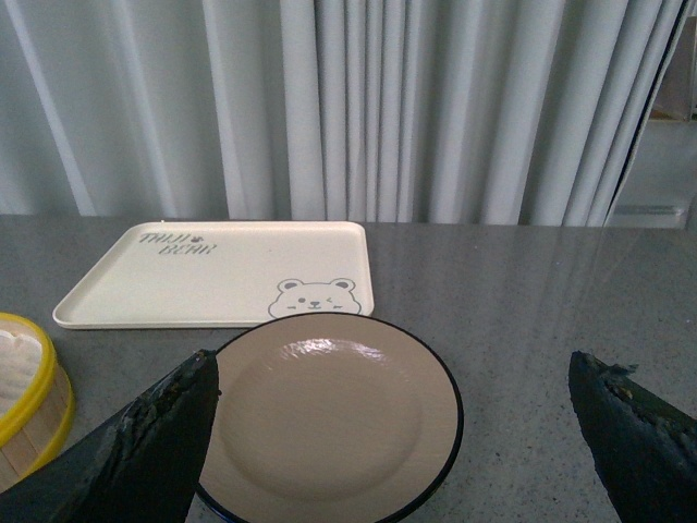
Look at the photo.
### What's the spacing between the jaw tips and the basket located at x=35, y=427 (centimetres)?
35.2 cm

